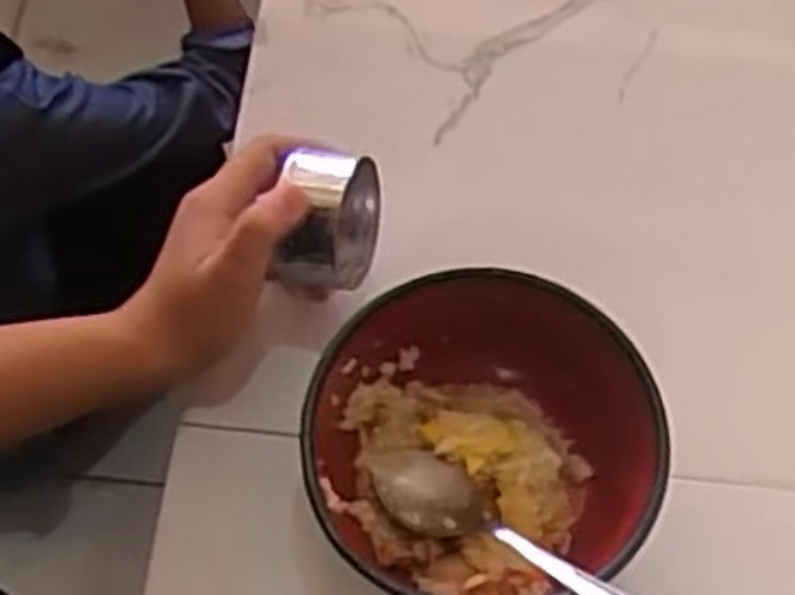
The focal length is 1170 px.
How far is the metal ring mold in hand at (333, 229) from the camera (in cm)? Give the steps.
Opposite edges: (323, 148), (323, 295)
Real span ≈ 6.6 cm
Span in the image = 295 - 148 = 147 px
Depth = focal length * real span / span in the image = 1170 * 6.6 / 147 = 52.5 cm
